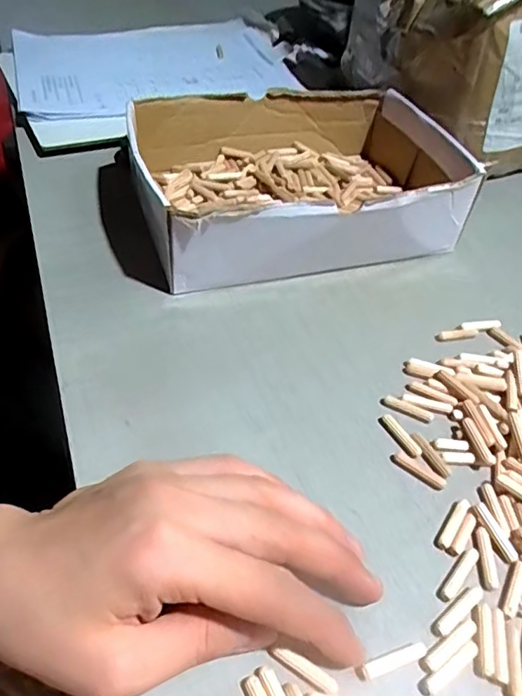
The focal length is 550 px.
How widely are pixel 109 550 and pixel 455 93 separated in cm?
44.2

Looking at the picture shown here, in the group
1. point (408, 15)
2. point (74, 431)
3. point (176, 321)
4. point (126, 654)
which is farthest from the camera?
point (408, 15)

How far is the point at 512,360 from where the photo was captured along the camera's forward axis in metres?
0.337

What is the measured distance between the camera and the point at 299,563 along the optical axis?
0.224 m

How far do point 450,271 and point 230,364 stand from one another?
0.200m

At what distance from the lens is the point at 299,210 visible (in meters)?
0.338

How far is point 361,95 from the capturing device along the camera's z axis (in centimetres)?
48.0

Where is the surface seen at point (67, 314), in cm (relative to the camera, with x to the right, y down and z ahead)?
(-12.2, -2.1, 34.4)

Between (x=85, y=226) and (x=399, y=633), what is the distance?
1.118ft

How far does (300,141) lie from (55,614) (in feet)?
1.391

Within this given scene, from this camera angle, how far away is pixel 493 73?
17.47 inches

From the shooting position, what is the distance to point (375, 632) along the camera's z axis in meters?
0.232

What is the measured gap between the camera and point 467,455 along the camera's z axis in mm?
299

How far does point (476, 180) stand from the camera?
0.386 meters

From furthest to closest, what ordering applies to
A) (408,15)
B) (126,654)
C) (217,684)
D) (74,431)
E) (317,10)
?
(317,10)
(408,15)
(74,431)
(217,684)
(126,654)

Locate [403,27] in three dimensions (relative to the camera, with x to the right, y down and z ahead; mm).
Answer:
(119, -269, 458)

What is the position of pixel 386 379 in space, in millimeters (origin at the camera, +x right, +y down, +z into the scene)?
(77, 20, 335)

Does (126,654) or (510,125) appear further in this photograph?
(510,125)

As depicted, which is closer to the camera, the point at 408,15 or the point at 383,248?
the point at 383,248

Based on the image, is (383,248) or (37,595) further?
(383,248)

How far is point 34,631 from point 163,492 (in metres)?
0.064

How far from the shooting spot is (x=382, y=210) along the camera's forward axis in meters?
0.359

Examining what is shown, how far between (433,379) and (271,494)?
5.72 inches
